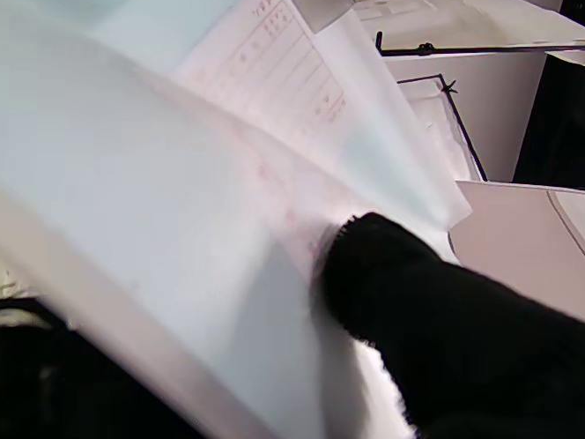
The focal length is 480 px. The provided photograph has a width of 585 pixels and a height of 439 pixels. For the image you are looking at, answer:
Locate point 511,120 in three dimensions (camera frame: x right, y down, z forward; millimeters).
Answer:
(2051, -923, 4758)

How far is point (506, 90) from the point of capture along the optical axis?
15.025 feet

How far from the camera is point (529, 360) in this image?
2.26 inches

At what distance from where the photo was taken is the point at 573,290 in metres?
1.030

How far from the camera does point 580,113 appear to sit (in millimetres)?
4290

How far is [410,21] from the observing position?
1954 millimetres

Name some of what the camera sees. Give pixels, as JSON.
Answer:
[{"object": "receipt", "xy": [270, 63]}]

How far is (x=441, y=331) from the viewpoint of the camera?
0.067 metres

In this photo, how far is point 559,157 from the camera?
182.05 inches

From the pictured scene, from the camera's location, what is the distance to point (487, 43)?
1658 mm
